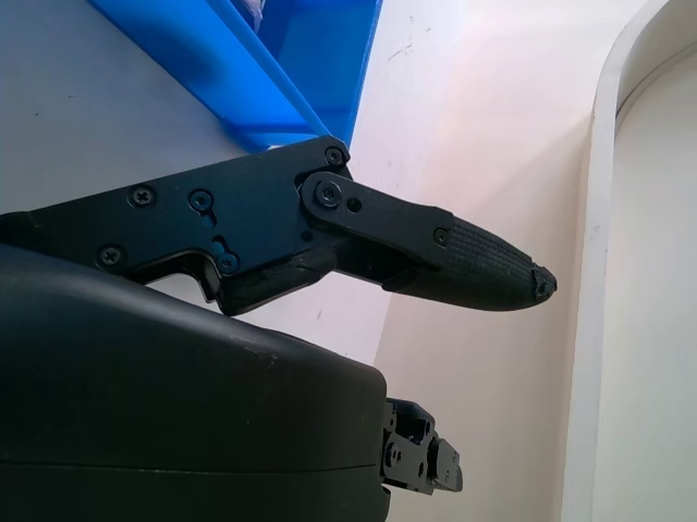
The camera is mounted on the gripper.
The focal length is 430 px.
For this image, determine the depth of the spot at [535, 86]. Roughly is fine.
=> 93 cm
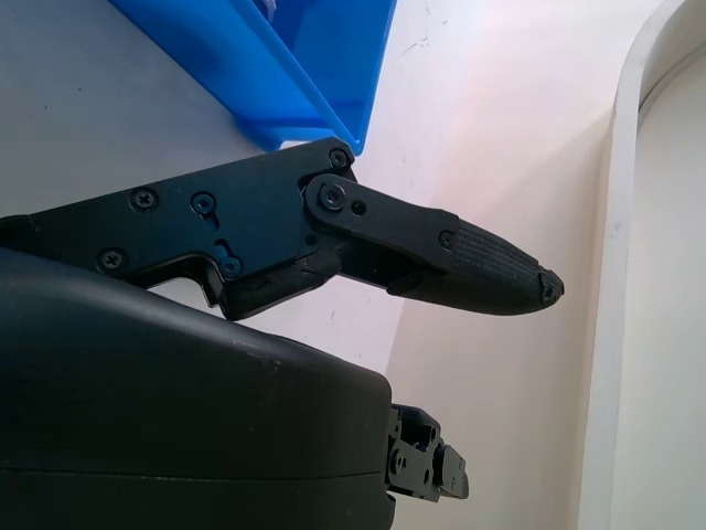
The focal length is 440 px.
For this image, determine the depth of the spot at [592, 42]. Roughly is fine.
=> 91 cm
